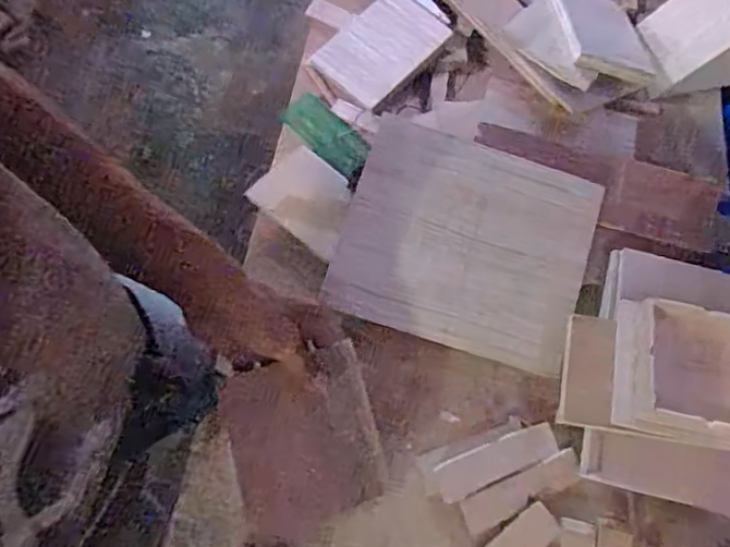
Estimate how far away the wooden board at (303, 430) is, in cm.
50.8
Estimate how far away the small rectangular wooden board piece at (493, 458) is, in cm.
58.0
